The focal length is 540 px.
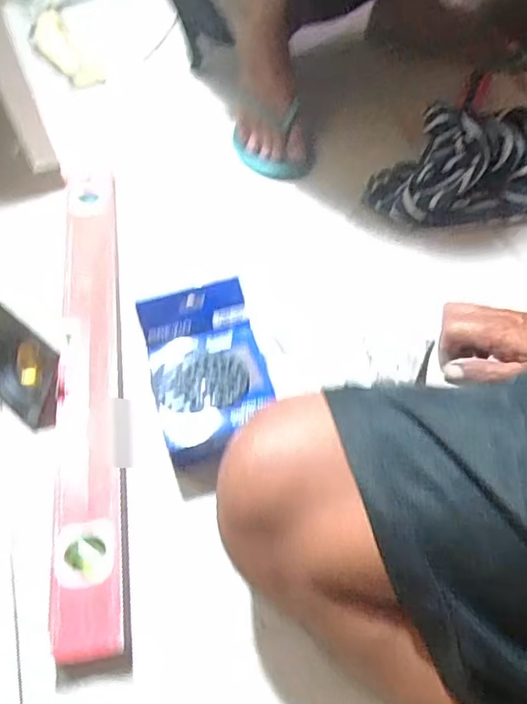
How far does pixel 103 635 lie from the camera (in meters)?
0.413

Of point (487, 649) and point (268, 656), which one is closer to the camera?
point (487, 649)

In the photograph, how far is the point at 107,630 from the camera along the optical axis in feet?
1.359

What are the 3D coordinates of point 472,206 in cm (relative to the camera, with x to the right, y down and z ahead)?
(25.3, -17.6, 66.0)

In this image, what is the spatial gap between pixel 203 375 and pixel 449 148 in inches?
17.01

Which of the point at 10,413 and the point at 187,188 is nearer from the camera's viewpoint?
the point at 10,413

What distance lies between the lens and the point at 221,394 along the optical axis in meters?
0.486

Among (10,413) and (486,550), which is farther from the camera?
(10,413)

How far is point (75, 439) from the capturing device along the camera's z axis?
51.8cm

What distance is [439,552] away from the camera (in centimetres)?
30.9

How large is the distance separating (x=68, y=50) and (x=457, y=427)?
793 millimetres

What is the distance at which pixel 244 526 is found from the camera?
0.349m

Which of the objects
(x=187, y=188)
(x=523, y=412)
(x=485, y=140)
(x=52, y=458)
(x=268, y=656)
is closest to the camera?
(x=523, y=412)

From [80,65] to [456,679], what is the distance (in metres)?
0.896

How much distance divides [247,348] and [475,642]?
302 millimetres

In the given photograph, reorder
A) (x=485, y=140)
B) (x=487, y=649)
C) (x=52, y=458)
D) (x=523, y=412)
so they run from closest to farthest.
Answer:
(x=487, y=649) < (x=523, y=412) < (x=52, y=458) < (x=485, y=140)

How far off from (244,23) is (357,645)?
0.667 meters

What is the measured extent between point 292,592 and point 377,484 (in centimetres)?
8.9

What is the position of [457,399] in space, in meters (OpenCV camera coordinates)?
(0.136, 0.034, 0.380)

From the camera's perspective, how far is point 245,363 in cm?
50.3

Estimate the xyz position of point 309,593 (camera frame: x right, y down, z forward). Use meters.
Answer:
(0.029, 0.150, 0.334)

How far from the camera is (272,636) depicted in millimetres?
414

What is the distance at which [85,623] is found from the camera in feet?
1.374
